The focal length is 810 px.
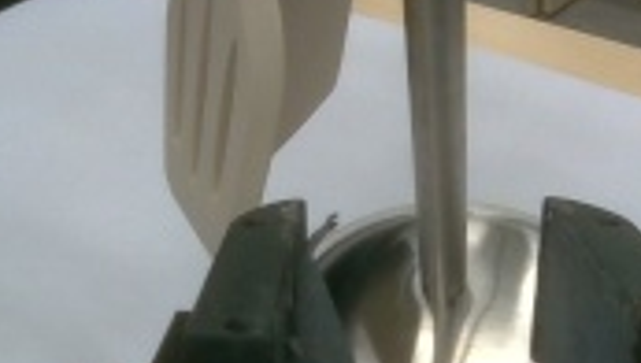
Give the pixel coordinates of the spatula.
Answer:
(242,46)

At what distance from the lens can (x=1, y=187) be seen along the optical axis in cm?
44.0

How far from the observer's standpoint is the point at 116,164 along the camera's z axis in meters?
0.448

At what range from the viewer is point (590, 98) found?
1.489 feet

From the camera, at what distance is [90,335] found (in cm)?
34.8

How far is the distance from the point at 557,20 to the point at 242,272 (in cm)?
187.1

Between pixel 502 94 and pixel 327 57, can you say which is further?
pixel 502 94

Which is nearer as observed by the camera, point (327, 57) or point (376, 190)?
point (327, 57)

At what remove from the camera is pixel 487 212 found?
0.374 meters

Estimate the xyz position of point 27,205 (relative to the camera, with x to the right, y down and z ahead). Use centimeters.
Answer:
(-15.2, 1.3, 42.7)

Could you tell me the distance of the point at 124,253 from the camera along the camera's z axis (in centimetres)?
38.8

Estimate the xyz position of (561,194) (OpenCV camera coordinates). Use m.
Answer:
(0.118, 0.006, 0.390)

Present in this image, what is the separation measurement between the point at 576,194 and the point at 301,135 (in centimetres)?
15.2

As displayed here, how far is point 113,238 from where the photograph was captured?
39.9 centimetres

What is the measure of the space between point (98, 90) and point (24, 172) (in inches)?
3.35

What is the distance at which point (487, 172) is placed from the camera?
1.340 ft

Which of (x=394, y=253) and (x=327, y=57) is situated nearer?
(x=327, y=57)

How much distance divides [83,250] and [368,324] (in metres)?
0.153
